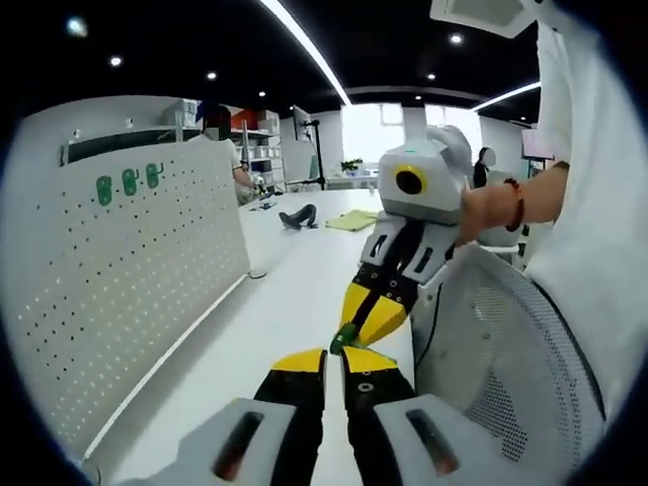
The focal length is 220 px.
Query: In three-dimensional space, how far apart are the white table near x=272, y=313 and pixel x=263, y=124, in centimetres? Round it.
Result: It's about 504 centimetres.
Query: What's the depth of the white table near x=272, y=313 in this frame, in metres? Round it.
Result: Estimated at 0.42 metres.
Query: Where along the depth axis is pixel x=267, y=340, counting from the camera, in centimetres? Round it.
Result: Pixel x=267, y=340 sits about 35 centimetres away.
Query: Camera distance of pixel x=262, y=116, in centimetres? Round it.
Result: Approximately 417 centimetres.
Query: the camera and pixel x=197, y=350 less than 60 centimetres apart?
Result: yes
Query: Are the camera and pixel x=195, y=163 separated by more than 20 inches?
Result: no
